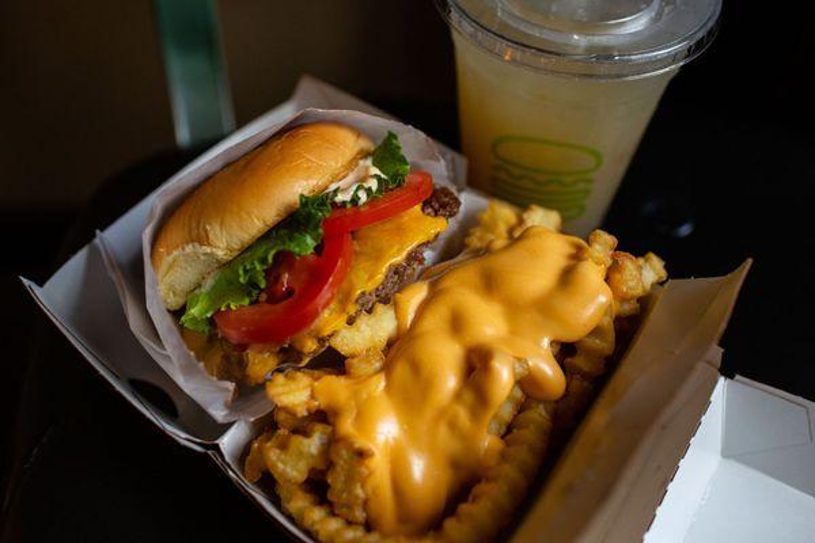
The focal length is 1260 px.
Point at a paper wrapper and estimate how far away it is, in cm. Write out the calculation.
Pixel: (177, 190)
Edges: (147, 350), (370, 114)
Size in the image = √((370 - 147)² + (350 - 114)²) = 325 px
Actual size ≈ 12.9 cm
Depth = focal length · actual size / size in the image = 1260 · 12.9 / 325 = 50.0 cm
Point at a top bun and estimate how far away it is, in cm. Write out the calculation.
Pixel: (250, 201)
Edges: (158, 272), (351, 128)
Size in the image = √((351 - 158)² + (272 - 128)²) = 241 px
Actual size ≈ 9.3 cm
Depth = focal length · actual size / size in the image = 1260 · 9.3 / 241 = 48.6 cm
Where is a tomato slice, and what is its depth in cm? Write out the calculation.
Pixel: (296, 299)
Edges: (231, 342), (352, 247)
Size in the image = √((352 - 231)² + (342 - 247)²) = 154 px
Actual size ≈ 5.8 cm
Depth = focal length · actual size / size in the image = 1260 · 5.8 / 154 = 47.5 cm
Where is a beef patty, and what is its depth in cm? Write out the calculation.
Pixel: (413, 258)
Edges: (352, 321), (453, 192)
Size in the image = √((453 - 352)² + (321 - 192)²) = 164 px
Actual size ≈ 6.5 cm
Depth = focal length · actual size / size in the image = 1260 · 6.5 / 164 = 49.9 cm
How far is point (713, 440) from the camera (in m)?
0.471
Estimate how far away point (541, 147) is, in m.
0.565
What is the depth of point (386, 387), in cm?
45.9
